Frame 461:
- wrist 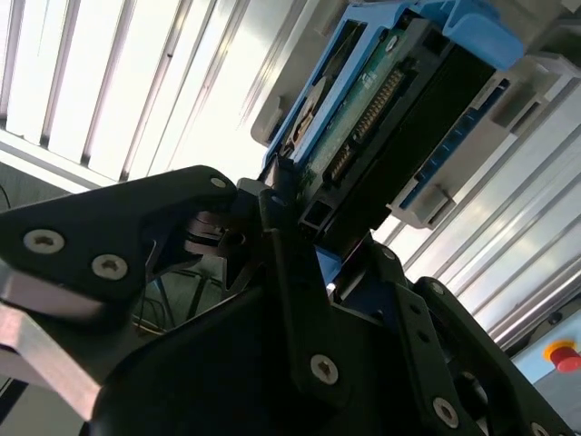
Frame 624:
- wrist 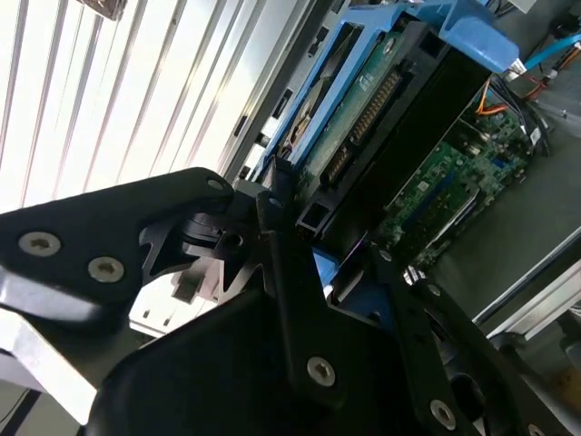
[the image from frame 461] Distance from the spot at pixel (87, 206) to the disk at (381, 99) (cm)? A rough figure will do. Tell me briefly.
Roughly 8 centimetres.

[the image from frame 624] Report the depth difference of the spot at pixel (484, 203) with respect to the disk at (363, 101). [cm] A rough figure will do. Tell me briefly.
It's 40 centimetres deeper.

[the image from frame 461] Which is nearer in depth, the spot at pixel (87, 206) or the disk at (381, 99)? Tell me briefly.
Should be the spot at pixel (87, 206).

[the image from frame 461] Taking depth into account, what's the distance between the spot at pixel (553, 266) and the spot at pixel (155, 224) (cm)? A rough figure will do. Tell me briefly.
Somewhere around 47 centimetres.

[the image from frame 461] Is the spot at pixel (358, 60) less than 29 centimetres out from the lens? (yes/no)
yes

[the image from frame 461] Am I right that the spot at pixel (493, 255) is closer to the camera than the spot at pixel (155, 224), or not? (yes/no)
no

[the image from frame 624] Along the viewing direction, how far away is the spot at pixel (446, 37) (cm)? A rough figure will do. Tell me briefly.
The spot at pixel (446, 37) sits about 9 centimetres away.

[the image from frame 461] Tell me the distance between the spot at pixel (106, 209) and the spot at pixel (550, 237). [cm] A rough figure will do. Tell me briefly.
Close to 46 centimetres.

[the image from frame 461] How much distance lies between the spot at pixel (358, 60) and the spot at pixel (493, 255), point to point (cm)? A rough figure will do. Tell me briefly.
Approximately 36 centimetres.

